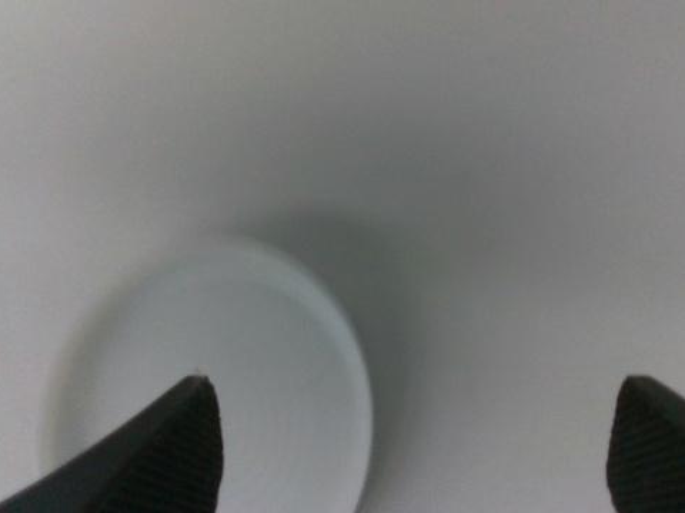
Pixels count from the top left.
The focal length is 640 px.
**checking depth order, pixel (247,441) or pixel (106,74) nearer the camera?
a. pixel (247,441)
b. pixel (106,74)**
a

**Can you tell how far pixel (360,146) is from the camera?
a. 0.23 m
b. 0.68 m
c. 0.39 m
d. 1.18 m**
c

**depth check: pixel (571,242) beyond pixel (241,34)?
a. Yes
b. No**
b

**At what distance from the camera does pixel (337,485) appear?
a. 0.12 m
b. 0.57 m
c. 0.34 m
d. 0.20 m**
c

